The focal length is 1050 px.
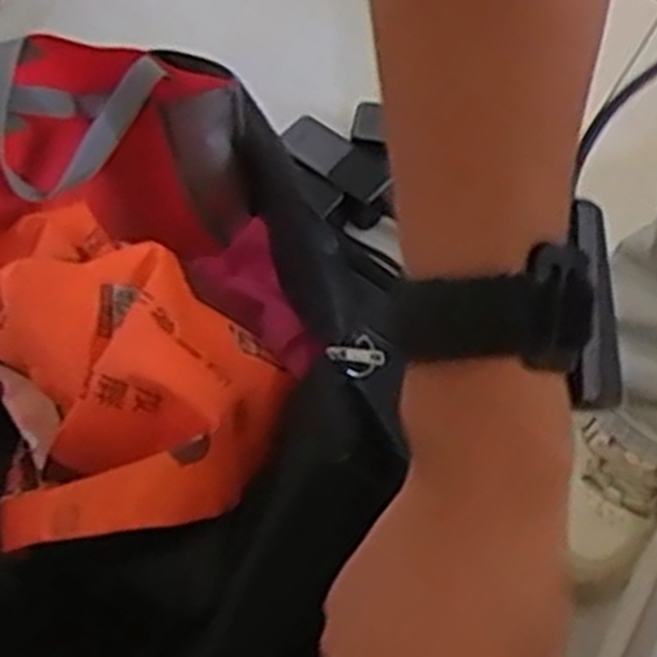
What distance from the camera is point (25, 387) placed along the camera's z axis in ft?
2.322

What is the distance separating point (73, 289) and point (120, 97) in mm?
176

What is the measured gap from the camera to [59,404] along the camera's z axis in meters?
0.692

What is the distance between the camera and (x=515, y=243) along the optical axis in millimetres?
288

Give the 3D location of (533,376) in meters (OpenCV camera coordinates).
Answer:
(0.058, 0.014, 0.293)

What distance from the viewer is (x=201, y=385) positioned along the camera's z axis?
0.634m

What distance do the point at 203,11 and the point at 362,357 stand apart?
940 mm

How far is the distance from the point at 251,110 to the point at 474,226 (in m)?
0.530

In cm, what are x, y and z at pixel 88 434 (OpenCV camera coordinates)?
(-14.6, 6.4, 64.2)

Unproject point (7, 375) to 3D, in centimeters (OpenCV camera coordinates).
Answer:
(-21.4, 3.1, 70.7)

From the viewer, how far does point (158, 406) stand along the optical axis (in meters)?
0.629

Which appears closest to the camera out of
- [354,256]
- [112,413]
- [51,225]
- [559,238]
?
[559,238]

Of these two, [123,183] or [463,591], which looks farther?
[123,183]

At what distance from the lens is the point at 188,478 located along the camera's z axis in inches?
24.07

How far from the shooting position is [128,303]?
0.664m

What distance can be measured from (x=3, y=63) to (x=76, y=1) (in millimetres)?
624

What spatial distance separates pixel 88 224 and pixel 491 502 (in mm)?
554

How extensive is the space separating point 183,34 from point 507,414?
1328mm

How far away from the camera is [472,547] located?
0.301 m

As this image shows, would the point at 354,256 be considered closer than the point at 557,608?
No

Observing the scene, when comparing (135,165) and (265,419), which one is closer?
(265,419)

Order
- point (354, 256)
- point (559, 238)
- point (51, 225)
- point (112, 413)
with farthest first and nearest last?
point (354, 256), point (51, 225), point (112, 413), point (559, 238)

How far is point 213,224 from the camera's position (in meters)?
0.842
